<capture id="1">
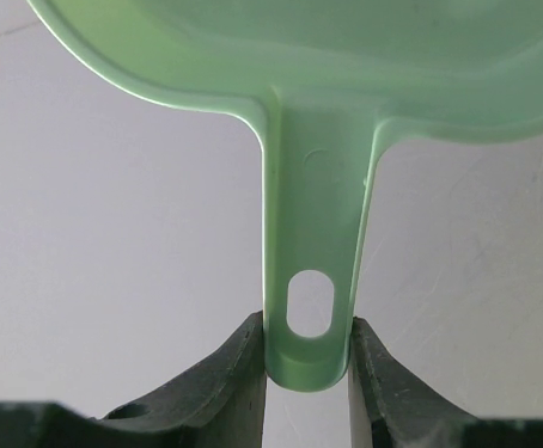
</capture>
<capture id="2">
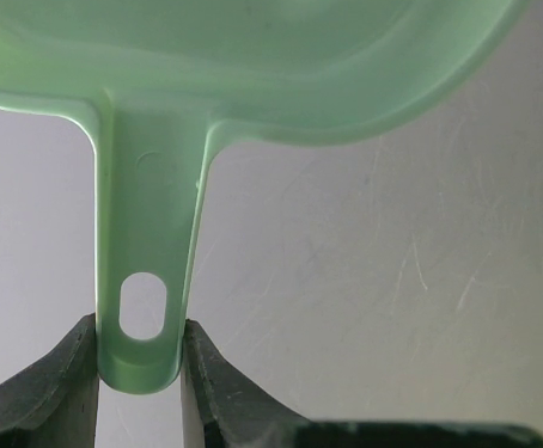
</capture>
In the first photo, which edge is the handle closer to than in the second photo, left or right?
Right.
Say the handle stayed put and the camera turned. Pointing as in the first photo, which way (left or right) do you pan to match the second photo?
Right.
